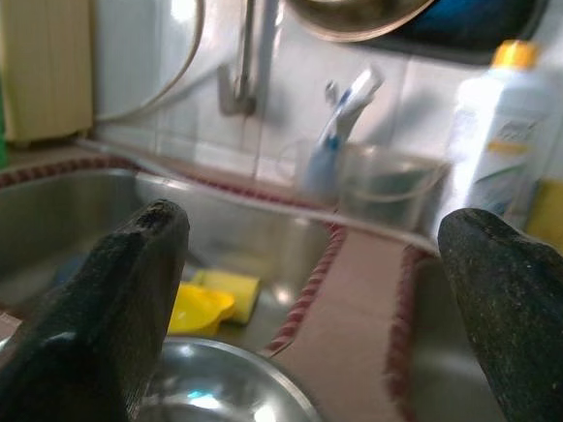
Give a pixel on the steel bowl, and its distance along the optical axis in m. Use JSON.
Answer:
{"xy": [210, 396], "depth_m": 0.193}

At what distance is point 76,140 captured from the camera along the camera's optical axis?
0.638 meters

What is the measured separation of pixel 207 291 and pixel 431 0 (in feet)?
1.384

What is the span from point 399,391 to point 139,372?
8.39 inches

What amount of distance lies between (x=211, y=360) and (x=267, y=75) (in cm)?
45.9

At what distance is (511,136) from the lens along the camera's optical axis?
0.402 metres

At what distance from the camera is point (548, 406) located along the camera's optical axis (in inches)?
2.53

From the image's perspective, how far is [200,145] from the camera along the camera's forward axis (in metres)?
0.637

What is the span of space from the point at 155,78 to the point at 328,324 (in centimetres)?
51.1

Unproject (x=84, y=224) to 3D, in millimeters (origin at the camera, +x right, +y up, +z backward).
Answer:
(-295, -19, -581)

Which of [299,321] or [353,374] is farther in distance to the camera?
[299,321]

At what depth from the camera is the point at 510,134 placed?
1.315ft

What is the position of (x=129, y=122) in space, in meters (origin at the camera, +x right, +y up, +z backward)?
(-0.265, 0.155, -0.670)

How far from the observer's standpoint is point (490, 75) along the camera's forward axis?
1.340 ft

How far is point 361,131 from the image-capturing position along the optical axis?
541 millimetres

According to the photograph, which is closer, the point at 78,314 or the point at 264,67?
the point at 78,314

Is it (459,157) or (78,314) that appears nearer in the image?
(78,314)

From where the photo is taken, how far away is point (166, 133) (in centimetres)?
65.2
